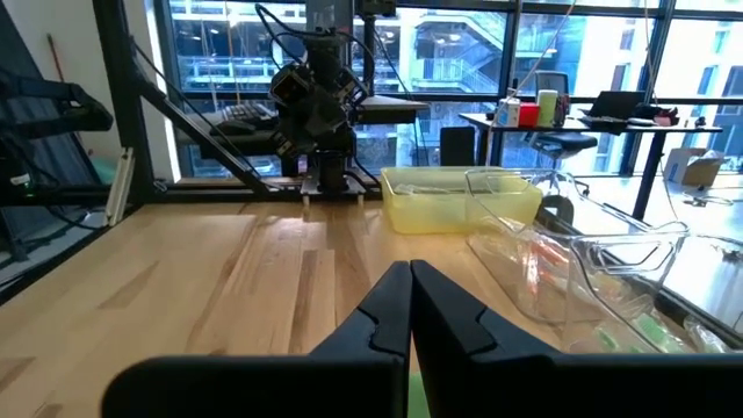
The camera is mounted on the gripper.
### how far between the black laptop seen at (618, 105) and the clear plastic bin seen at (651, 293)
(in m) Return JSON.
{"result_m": 2.672}

